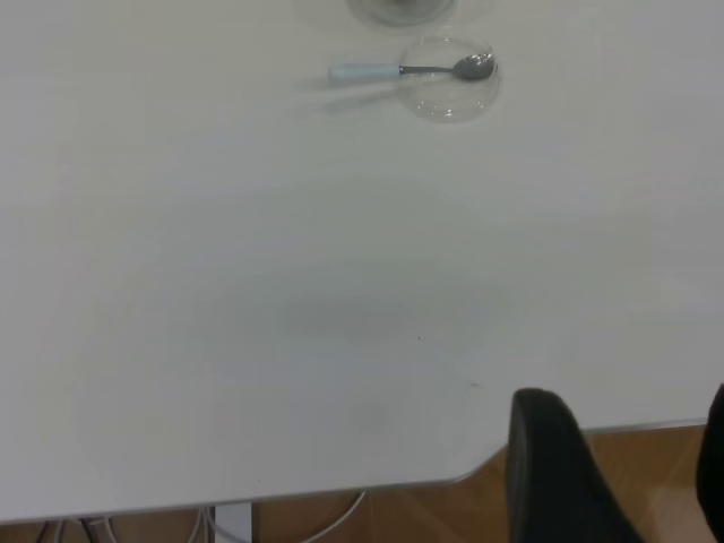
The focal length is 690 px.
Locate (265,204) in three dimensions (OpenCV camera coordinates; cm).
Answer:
(-8.0, -5.8, 53.4)

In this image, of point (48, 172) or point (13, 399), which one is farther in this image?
point (48, 172)

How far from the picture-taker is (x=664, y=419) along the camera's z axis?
1.532ft

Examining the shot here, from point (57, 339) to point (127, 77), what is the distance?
0.763 feet

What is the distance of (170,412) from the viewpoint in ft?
1.528

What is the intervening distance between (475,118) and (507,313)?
0.173 metres

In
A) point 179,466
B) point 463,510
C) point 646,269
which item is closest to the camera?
point 179,466

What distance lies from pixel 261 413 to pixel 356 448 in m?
0.068

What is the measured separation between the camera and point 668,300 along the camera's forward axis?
19.77 inches

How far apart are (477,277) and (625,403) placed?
0.430 feet

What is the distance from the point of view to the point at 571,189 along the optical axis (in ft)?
1.772

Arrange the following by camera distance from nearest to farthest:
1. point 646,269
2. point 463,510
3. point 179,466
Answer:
1. point 179,466
2. point 646,269
3. point 463,510

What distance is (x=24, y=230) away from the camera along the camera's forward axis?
0.523 meters

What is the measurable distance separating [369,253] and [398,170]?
0.078 meters

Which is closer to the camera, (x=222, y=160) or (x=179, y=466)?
(x=179, y=466)

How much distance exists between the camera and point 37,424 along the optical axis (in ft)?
1.515

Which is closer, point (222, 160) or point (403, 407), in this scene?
point (403, 407)

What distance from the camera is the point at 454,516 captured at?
1178 mm

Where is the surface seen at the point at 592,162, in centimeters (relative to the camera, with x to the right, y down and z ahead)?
(17.6, -9.3, 55.1)

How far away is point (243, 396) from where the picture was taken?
1.544ft

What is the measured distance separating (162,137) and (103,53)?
0.104 m

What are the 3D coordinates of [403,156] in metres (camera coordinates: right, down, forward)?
(0.027, -0.098, 0.553)

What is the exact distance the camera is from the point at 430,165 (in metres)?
0.549
